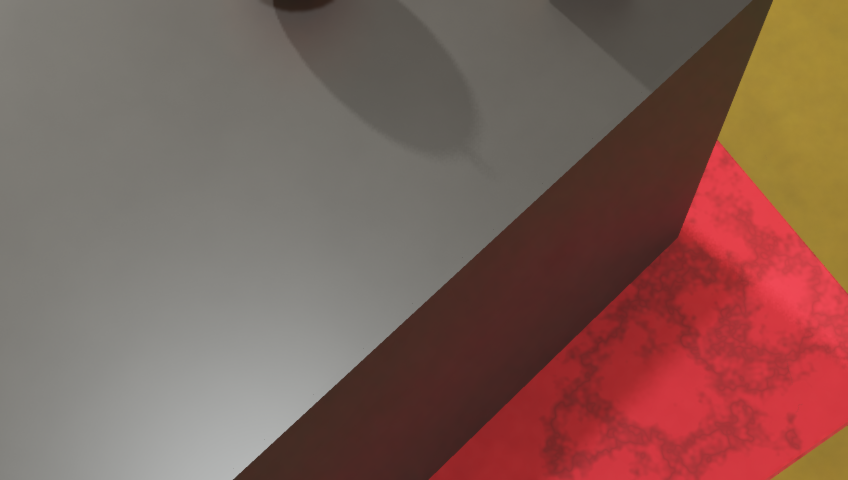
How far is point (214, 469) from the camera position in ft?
2.34

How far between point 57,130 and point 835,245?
1.31 metres

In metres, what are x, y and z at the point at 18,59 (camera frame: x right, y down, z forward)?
(-0.218, -0.097, 0.804)

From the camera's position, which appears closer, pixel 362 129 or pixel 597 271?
pixel 362 129

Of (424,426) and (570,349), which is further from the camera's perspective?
(570,349)

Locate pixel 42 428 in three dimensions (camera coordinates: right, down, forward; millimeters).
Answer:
(-184, 91, 721)

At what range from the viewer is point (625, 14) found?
818 mm

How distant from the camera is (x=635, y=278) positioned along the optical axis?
1.15 m

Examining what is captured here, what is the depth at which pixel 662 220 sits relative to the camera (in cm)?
106.9

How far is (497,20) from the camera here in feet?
2.68

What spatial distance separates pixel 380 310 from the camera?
2.450ft

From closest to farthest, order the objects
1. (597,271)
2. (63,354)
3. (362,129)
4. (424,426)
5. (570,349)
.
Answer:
(63,354) < (362,129) < (424,426) < (597,271) < (570,349)

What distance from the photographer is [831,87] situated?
6.490 ft

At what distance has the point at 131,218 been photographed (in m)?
0.77

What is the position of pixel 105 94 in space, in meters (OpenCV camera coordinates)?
(-0.170, -0.078, 0.796)

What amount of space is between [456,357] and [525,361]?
176 millimetres

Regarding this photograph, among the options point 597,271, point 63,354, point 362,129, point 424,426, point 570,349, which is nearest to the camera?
point 63,354

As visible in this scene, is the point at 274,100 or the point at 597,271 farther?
the point at 597,271

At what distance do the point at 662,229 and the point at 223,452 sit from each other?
0.48 meters

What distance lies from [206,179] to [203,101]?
46 millimetres

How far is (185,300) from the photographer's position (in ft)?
2.45

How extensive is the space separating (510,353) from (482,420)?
107 mm

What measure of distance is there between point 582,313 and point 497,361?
0.423 ft
